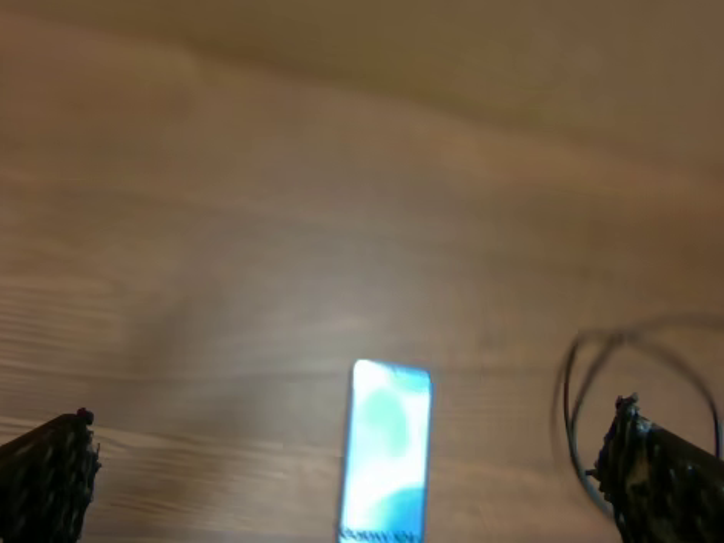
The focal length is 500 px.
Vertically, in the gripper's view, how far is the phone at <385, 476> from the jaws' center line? Shift 29.0 cm down to line up.
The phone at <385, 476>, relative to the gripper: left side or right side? That's right.
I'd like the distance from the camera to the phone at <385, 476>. 44.4 cm from the camera.
